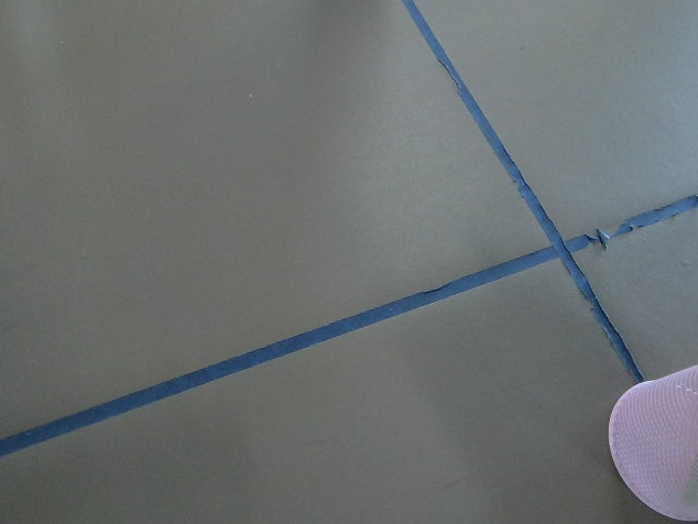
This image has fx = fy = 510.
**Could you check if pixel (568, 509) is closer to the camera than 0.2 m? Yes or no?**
No

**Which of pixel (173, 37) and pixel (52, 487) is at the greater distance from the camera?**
Pixel (173, 37)

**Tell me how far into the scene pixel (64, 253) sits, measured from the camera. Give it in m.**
~0.362 m

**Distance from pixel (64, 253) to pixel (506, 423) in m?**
~0.322 m

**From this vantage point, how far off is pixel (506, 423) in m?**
~0.322 m

